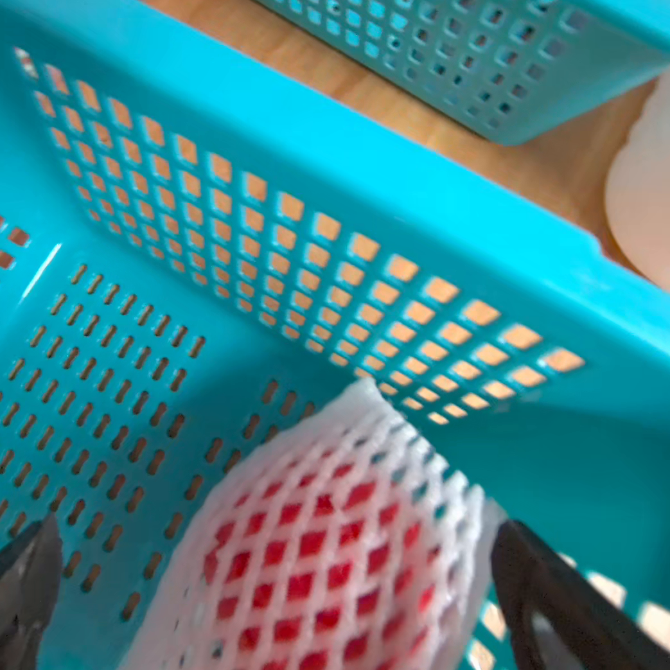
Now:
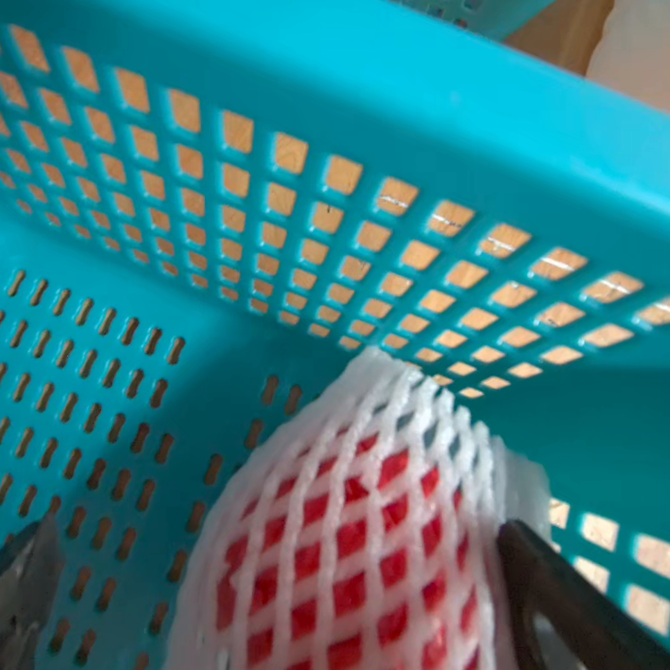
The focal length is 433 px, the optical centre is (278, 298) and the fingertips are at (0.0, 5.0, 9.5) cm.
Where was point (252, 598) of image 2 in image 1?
[229, 571]
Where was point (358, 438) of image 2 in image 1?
[337, 463]
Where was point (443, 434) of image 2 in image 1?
[411, 478]
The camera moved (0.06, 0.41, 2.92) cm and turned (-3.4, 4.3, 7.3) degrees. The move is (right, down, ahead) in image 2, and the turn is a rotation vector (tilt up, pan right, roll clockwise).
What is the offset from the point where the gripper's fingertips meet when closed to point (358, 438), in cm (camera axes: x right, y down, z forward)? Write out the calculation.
In image 1: (337, 463)
Lens distortion: small, but non-square pixels can throw off triangulation
Depth by eye ≈ 10.1 cm
Right of the camera ≈ 1.9 cm
Down from the camera ≈ 3.1 cm
From the fingertips = (right, down, depth) − fingertips = (1.9, 3.1, 10.1) − (0.0, 5.0, 9.5) = (1.9, -1.9, 0.6) cm
Between the fingers? maybe
